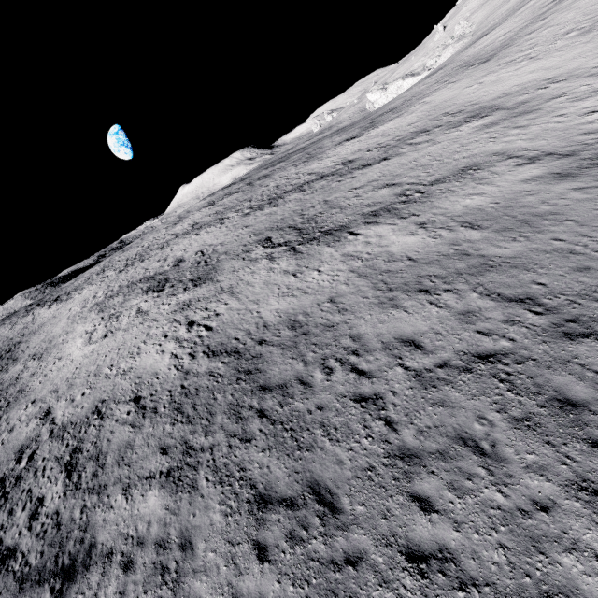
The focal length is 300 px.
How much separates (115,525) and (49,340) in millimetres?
34416

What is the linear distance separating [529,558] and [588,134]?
74.7ft

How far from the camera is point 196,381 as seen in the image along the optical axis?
14.0m

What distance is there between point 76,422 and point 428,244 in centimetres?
2069

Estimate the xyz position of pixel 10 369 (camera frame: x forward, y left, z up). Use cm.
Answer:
(3203, 3088, -756)

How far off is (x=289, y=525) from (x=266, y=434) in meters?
2.90

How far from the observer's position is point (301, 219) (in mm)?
26953

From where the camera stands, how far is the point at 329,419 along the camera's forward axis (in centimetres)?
967

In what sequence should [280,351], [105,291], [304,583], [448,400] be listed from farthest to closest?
[105,291] → [280,351] → [448,400] → [304,583]

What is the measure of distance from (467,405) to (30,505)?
17.0m

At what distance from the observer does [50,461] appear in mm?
13977

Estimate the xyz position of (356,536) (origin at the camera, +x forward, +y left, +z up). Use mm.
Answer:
(6934, -1333, -5514)

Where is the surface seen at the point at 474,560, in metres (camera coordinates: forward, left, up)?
(5.93, -3.47, -5.18)

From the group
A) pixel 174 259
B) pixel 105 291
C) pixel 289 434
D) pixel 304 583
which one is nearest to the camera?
pixel 304 583

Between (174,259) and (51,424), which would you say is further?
(174,259)

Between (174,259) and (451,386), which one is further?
(174,259)

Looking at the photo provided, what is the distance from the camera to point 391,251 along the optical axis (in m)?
16.3

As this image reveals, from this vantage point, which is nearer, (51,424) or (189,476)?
(189,476)

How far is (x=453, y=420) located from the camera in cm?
820

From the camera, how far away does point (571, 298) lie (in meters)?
9.84

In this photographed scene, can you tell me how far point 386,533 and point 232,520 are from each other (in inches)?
166

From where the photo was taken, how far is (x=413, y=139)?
3109cm

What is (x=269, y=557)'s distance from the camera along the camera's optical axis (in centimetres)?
728
